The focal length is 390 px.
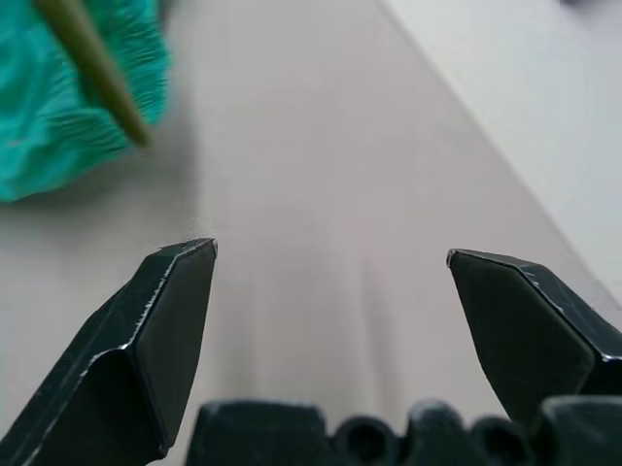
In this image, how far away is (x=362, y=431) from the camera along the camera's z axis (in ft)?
0.197

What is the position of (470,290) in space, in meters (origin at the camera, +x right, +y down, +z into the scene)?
(0.039, 0.014, 0.093)

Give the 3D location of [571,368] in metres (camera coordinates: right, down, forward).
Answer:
(0.042, 0.022, 0.060)

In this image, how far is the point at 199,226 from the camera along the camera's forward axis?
212 mm

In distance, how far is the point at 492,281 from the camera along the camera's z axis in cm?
8.2

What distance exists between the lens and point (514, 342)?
0.074m

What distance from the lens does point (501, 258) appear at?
8.3 cm

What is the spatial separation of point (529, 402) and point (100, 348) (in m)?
0.073

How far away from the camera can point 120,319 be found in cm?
6.0

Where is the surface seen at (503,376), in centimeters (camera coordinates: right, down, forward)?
(3.9, 2.9, 7.7)

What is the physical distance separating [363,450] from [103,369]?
4.2 cm

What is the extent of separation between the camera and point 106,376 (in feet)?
0.183

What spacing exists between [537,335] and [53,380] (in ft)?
0.255

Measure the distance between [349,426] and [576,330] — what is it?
0.127 ft

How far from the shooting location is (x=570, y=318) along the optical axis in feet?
0.203

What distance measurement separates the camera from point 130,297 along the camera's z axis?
0.064m
